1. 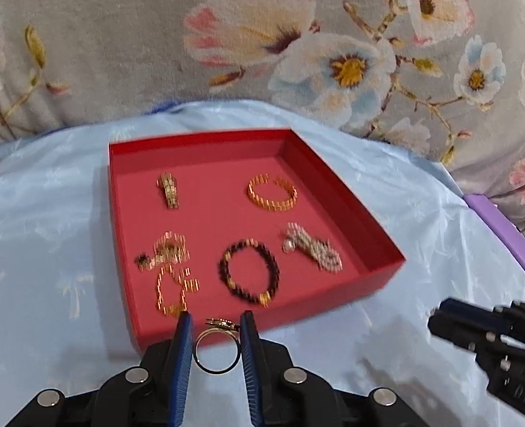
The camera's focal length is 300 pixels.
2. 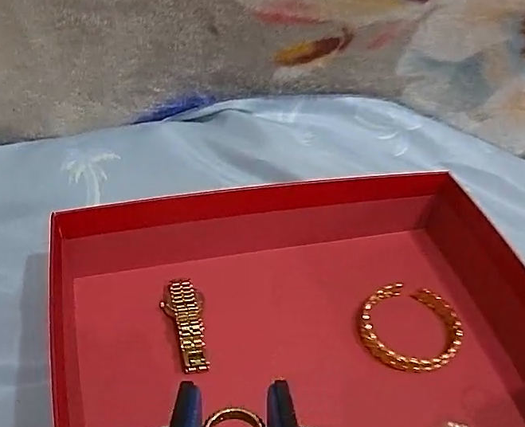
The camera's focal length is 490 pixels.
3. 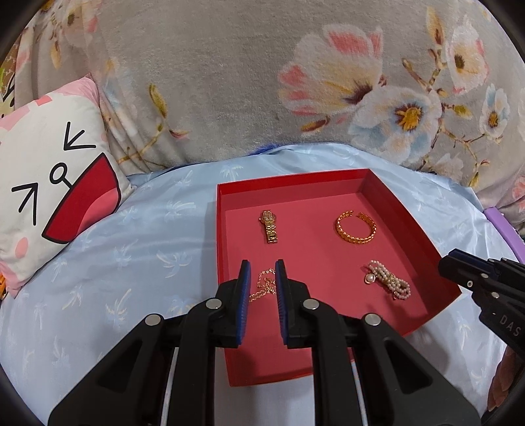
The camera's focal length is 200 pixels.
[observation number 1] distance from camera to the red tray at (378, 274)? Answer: roughly 9.4 inches
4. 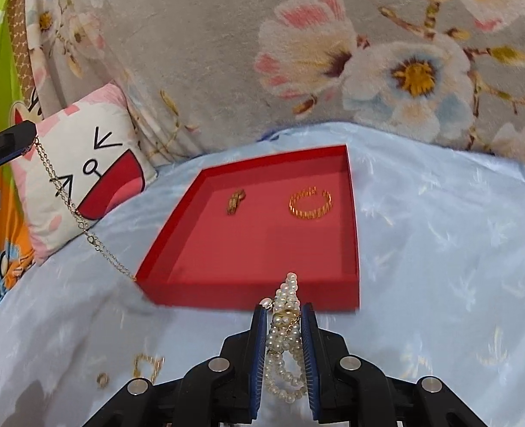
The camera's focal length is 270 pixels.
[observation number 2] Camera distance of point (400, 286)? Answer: roughly 11.0 inches
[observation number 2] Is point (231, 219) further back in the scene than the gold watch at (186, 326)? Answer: yes
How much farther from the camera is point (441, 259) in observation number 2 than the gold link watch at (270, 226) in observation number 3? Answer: 1.9 inches
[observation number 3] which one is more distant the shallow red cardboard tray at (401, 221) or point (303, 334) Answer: the shallow red cardboard tray at (401, 221)
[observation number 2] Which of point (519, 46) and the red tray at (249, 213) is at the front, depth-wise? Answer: the red tray at (249, 213)
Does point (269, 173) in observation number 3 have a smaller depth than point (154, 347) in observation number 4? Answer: no
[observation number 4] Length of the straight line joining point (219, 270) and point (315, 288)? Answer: roughly 5.7 inches
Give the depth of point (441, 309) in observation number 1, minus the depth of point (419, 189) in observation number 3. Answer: -5.2 inches
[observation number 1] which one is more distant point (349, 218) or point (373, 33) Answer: point (373, 33)
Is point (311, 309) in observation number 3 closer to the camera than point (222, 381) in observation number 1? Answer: yes
